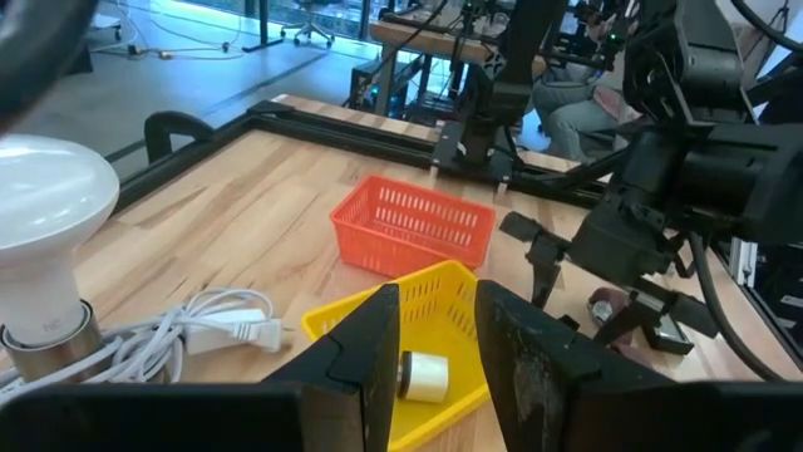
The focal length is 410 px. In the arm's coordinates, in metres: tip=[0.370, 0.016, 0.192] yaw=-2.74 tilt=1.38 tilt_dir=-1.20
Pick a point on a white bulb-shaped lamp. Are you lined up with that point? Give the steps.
White bulb-shaped lamp: at (59, 182)
Where the gripper would land, going straight down: below the picture
Offset right in the picture ~ -0.167 m
Offset up in the picture ~ 0.087 m
Picture right, in the arm's axes = (cos(yaw), sin(yaw)) = (cos(-2.74), sin(-2.74)) = (-0.920, -0.391)
Picture up, in the arm's axes = (-sin(yaw), cos(yaw)) = (0.391, -0.920)
Move = offset right * picture right + offset up * picture up = -0.167 * (-0.920, -0.391) + 0.087 * (0.391, -0.920) = (0.188, -0.015) m
Goal = tip + move = (0.370, 0.016) + (0.188, -0.015) = (0.558, 0.001) m
Distance to move = sqrt(0.188**2 + (-0.015)**2) = 0.189 m
Lined up (within 0.02 m)? 0.189 >= 0.02, so no
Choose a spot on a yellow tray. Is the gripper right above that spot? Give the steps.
Yellow tray: at (436, 289)
Where the gripper would land, going straight down: below the picture
Offset right in the picture ~ 0.043 m
Offset up in the picture ~ 0.202 m
Picture right, in the arm's axes = (cos(yaw), sin(yaw)) = (cos(-2.74), sin(-2.74)) = (-0.920, -0.391)
Picture up, in the arm's axes = (-sin(yaw), cos(yaw)) = (0.391, -0.920)
Move = offset right * picture right + offset up * picture up = 0.043 * (-0.920, -0.391) + 0.202 * (0.391, -0.920) = (0.039, -0.203) m
Goal = tip + move = (0.370, 0.016) + (0.039, -0.203) = (0.409, -0.187) m
Distance to move = sqrt(0.039**2 + (-0.203)**2) = 0.207 m
Lined up (within 0.02 m)? 0.207 >= 0.02, so no
